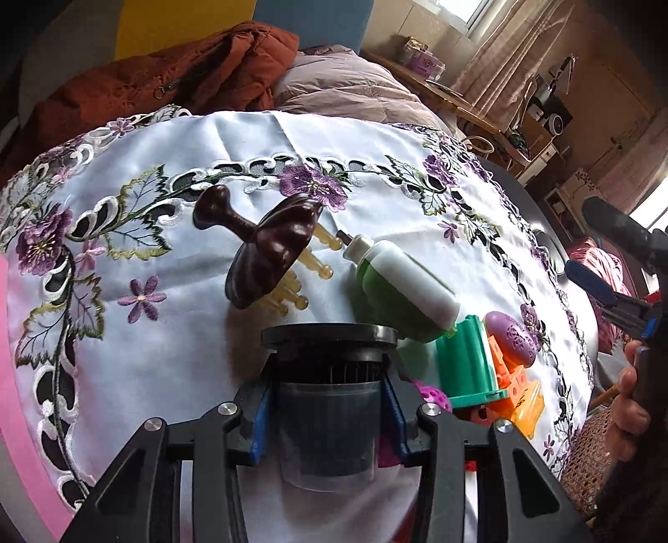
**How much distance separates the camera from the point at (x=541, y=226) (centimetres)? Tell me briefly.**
41.9 centimetres, roughly.

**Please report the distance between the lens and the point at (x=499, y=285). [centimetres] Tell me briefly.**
Around 23.0 centimetres.

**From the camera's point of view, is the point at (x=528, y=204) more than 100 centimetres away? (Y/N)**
N

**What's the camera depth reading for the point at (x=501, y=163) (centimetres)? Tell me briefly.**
Close to 138.2 centimetres.

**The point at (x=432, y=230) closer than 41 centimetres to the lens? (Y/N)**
Y

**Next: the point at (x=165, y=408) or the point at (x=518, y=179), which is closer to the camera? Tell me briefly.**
The point at (x=165, y=408) sits closer.

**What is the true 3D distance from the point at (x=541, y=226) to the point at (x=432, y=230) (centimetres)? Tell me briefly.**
That's roughly 44.0 centimetres.

